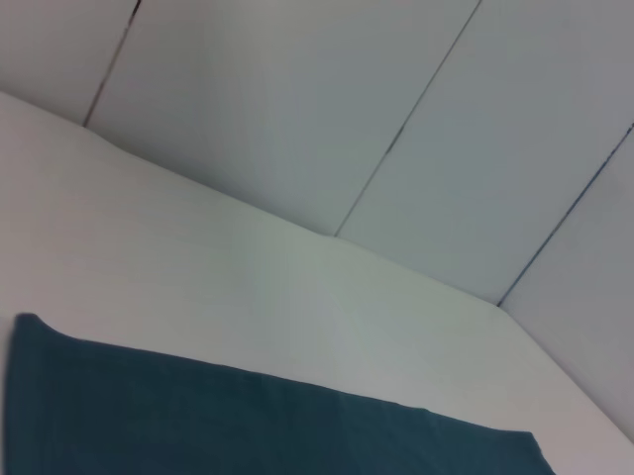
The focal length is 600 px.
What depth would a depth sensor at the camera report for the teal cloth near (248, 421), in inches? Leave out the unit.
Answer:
17
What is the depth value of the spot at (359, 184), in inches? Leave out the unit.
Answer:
36
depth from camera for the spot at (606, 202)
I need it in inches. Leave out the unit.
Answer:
39
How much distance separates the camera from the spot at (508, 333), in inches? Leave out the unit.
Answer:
39
